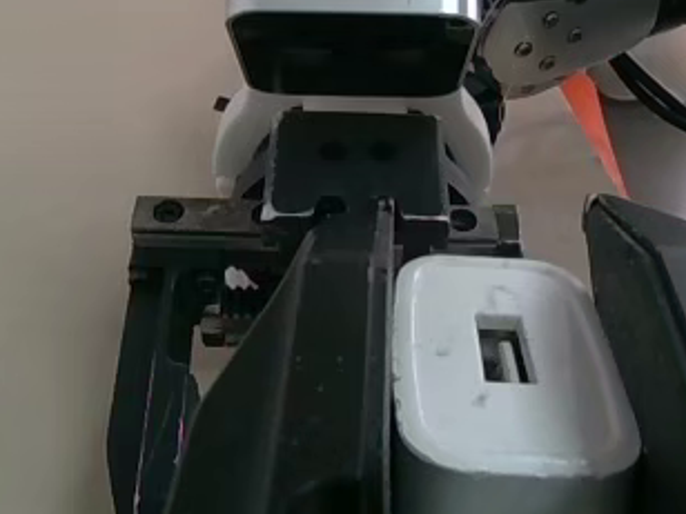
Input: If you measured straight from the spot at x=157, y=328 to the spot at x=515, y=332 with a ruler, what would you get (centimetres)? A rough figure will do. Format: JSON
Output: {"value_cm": 10}
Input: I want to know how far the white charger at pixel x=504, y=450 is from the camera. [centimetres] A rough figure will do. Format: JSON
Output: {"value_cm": 7}
